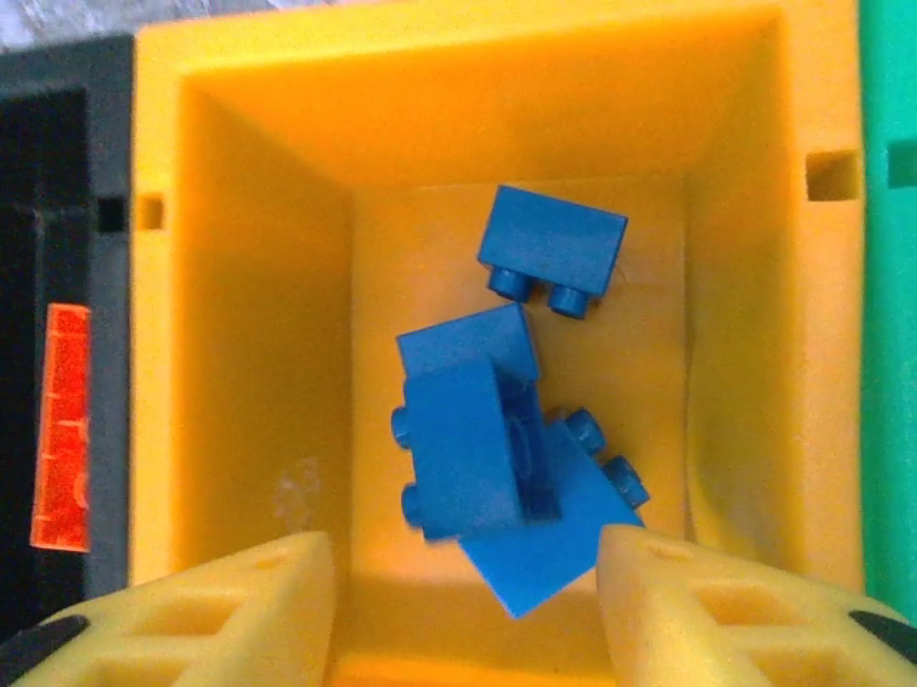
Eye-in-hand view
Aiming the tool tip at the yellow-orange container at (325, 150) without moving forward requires 0.033 m to the left and 0.057 m up.
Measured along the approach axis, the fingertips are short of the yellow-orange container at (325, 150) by 0.071 m.
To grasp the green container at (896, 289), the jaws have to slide right.
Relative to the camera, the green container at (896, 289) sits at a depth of 0.076 m.
